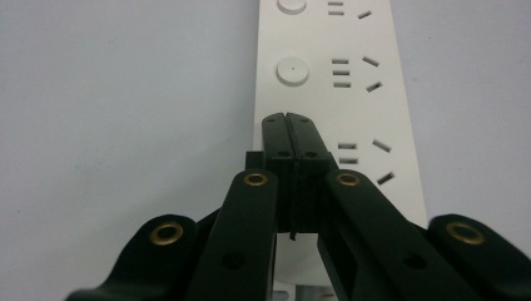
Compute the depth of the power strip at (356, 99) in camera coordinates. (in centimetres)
Maybe 12.4 cm.
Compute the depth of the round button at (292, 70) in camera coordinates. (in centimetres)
Maybe 12.7 cm.
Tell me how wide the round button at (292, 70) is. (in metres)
Best guess: 0.015 m.
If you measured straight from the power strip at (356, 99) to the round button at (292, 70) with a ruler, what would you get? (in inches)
Around 1.3 in, point to point.
